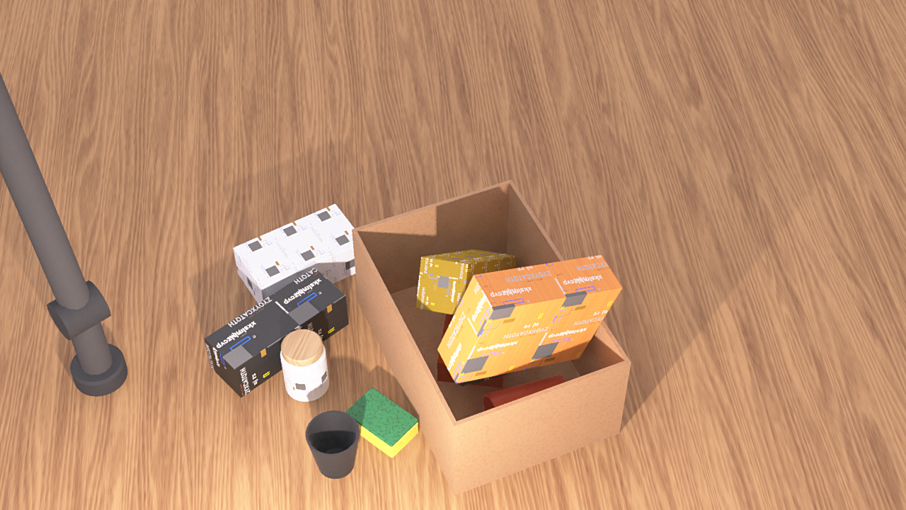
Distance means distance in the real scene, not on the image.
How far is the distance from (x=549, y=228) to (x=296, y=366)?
0.524 meters

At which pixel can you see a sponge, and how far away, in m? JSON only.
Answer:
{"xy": [383, 422], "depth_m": 1.859}

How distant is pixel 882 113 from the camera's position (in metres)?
2.341

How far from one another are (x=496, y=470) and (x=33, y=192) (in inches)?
28.52

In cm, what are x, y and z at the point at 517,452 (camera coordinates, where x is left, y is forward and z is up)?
(-9.0, 180.5, -27.3)

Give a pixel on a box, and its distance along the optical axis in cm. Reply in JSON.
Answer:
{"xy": [454, 276], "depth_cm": 183.8}

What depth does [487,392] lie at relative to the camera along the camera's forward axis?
6.336ft

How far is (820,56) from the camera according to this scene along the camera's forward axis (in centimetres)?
244.8

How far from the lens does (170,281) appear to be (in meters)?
2.081

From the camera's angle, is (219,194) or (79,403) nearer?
(79,403)

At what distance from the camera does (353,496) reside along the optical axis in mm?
1817

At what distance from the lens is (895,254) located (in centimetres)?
211.6

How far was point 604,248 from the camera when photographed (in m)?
2.126

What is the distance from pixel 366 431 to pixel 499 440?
0.692 feet

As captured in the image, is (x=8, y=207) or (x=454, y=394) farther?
(x=8, y=207)

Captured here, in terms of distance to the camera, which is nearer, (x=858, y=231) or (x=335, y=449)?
(x=335, y=449)

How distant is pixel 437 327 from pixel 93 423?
53.1 centimetres

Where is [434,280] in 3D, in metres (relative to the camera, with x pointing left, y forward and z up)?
(0.026, 1.849, -0.037)

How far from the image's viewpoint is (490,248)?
2082 millimetres
